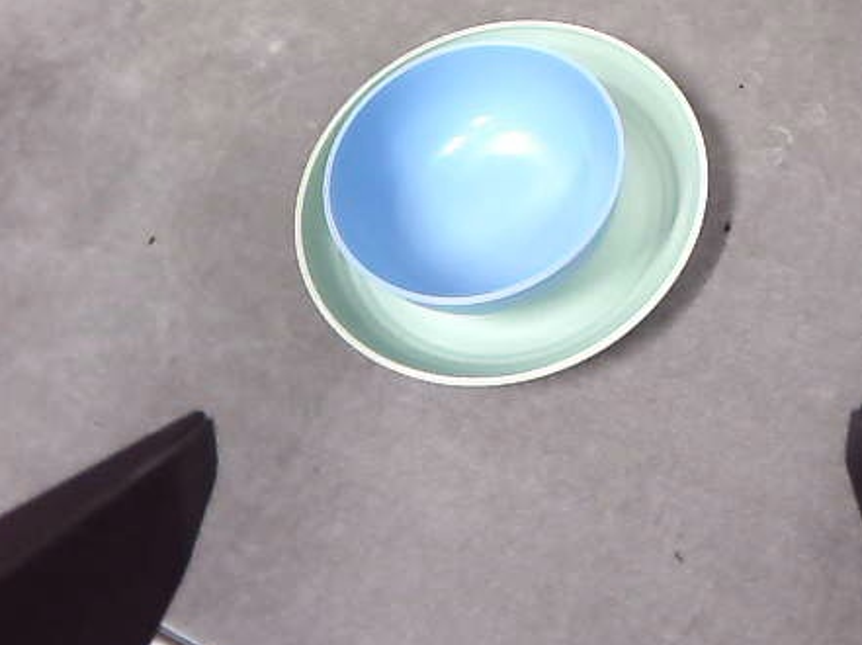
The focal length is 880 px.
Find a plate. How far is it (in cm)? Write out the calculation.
Position in the image: (642, 258)
Endpoints: (296, 204), (706, 204)
Span in pixels = 706 - 296 = 410 px
Actual span: about 20.0 cm
Distance from the camera = focal length * actual span / span in pixels = 880 * 20.0 / 410 = 42.9 cm
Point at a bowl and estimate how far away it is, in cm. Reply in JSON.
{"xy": [472, 171], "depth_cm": 45.4}
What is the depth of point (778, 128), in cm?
43.4
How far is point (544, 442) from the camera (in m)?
0.380
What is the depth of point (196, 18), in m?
0.547
